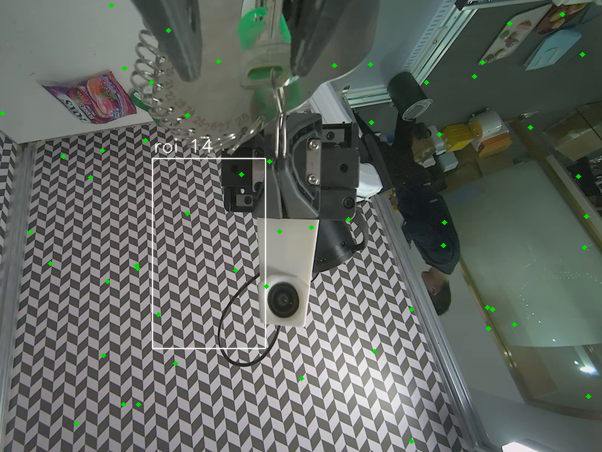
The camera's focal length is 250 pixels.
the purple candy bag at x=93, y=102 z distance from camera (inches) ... 20.9
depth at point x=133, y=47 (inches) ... 18.9
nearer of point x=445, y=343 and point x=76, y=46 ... point x=76, y=46
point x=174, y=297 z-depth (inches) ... 22.2
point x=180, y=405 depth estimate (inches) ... 19.8
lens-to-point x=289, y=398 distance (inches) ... 21.6
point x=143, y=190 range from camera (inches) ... 24.8
